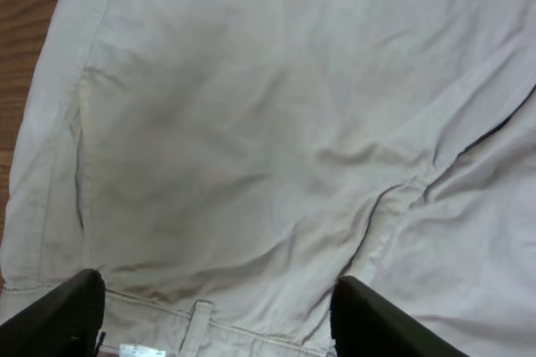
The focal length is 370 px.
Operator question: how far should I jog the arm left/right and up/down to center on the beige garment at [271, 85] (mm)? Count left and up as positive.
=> [-35, +5]
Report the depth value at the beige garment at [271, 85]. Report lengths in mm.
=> 258
